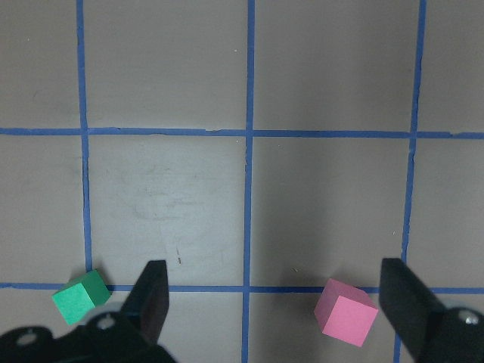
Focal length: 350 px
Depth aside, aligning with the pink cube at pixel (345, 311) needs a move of 11.3 cm to the right and 20.2 cm down.
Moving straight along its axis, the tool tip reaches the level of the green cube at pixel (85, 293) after 28.7 cm.
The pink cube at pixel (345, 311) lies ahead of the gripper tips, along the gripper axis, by 28.7 cm.
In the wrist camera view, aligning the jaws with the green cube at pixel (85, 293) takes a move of 24.1 cm to the left and 17.9 cm down.
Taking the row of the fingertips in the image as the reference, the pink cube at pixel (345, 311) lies below it.
